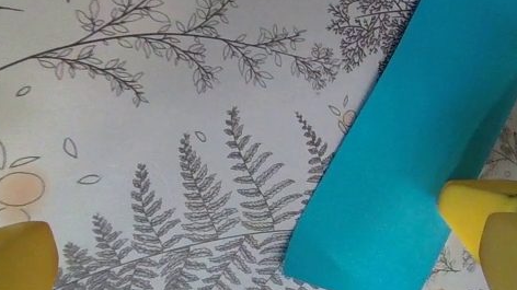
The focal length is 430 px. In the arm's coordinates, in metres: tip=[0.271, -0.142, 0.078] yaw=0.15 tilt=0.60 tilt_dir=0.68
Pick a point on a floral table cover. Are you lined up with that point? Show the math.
Floral table cover: at (159, 10)
Spot straight below the gripper: (172, 157)
Error right in the picture: about -0.002 m
Error up in the picture: about 0.051 m
Picture right, in the arm's axes = (cos(yaw), sin(yaw)) = (cos(0.15), sin(0.15)) = (0.989, 0.149)
Picture up, in the arm's axes = (-sin(yaw), cos(yaw)) = (-0.149, 0.989)
Move = error right * picture right + error up * picture up = -0.002 * (0.989, 0.149) + 0.051 * (-0.149, 0.989) = (-0.010, 0.050) m
Target = tip + move = (0.271, -0.142) + (-0.010, 0.050) = (0.261, -0.092) m
Length of the move = sqrt((-0.010)^2 + 0.050^2) = 0.051 m
Lined up (within 0.02 m)? 0.051 >= 0.02, so no
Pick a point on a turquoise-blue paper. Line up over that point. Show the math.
Turquoise-blue paper: at (370, 232)
Spot straight below the gripper: (172, 157)
Error right in the picture: about 0.091 m
Error up in the picture: about -0.053 m
Picture right, in the arm's axes = (cos(yaw), sin(yaw)) = (cos(0.15), sin(0.15)) = (0.989, 0.149)
Picture up, in the arm's axes = (-sin(yaw), cos(yaw)) = (-0.149, 0.989)
Move = error right * picture right + error up * picture up = 0.091 * (0.989, 0.149) + (-0.053) * (-0.149, 0.989) = (0.098, -0.039) m
Target = tip + move = (0.271, -0.142) + (0.098, -0.039) = (0.369, -0.181) m
Length of the move = sqrt(0.098^2 + (-0.039)^2) = 0.105 m
Lined up to begin with (within 0.02 m)? 0.105 >= 0.02, so no
